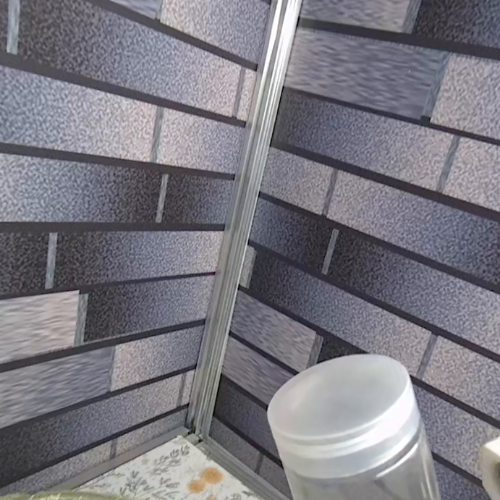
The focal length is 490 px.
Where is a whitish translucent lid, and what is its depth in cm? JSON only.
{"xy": [343, 413], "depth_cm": 16.1}
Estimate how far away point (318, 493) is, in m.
0.16
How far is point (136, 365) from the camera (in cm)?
83.8
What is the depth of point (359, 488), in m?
0.16
